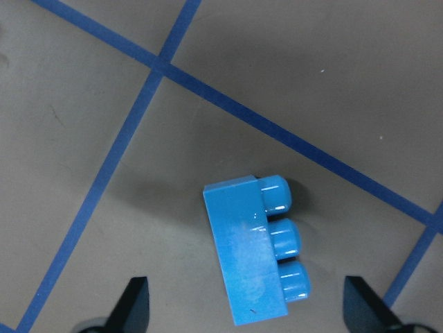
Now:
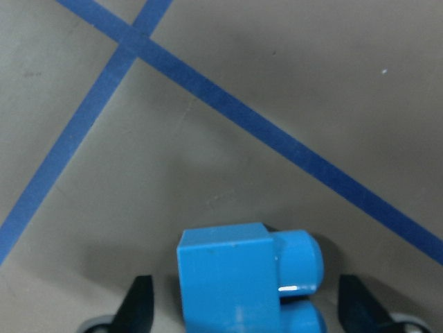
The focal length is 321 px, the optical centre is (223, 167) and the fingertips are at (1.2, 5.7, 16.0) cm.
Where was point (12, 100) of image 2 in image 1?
[88, 110]
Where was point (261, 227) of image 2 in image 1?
[252, 177]
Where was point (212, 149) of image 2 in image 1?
[216, 131]
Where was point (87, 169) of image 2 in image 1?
[139, 150]
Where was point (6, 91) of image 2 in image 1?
[84, 105]
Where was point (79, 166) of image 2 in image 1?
[134, 148]
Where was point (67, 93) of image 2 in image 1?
[122, 103]
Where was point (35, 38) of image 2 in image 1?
[99, 70]
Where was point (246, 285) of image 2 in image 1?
[245, 208]
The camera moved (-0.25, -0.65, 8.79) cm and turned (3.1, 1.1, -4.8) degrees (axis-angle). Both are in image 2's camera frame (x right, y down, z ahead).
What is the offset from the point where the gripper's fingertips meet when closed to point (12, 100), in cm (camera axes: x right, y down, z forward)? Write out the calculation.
In image 1: (88, 110)
Lens distortion: small
With the camera's turn undone = (88, 110) rotated by (-3.1, -1.1, 4.8) degrees = (86, 116)
Disparity in x = 86 − 12 = 74 px
Pixels from centre = 86 − 223 = -137 px
Depth = (focal length × move right − pixels from centre × move ahead) / disparity = (321 × (-0.25) − (-137) × 8.79) / 74 = (-80.25 − (-1204.23)) / 74 = 1123.98 / 74 = 15.2 cm
Right of the camera = (x − centre x) × depth / focal length = (12 − 223) × 15.2 / 321 = -10.0 cm
Down from the camera = (y − centre y) × depth / focal length = (100 − 167) × 15.2 / 321 = -3.2 cm
From the fingertips = (right, down, depth) − fingertips = (-10.0, -3.2, 15.2) − (1.2, 5.7, 16.0) = (-11.2, -8.9, -0.8) cm
Between the fingers? no
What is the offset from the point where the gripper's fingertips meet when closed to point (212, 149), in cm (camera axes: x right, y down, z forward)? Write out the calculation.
In image 1: (216, 131)
Lens distortion: small
With the camera's turn undone = (216, 131) rotated by (-3.1, -1.1, 4.8) degrees = (212, 148)
Disparity in y = 148 − 149 = -1 px, too small to triangulate
Depth ≈ 15.1 cm
Right of the camera = (x − centre x) × depth / focal length = (212 − 223) × 15.1 / 321 = -0.5 cm
Down from the camera = (y − centre y) × depth / focal length = (149 − 167) × 15.1 / 321 = -0.8 cm
From the fingertips = (right, down, depth) − fingertips = (-0.5, -0.8, 15.1) − (1.2, 5.7, 16.0) = (-1.7, -6.5, -0.9) cm
Between the fingers? no
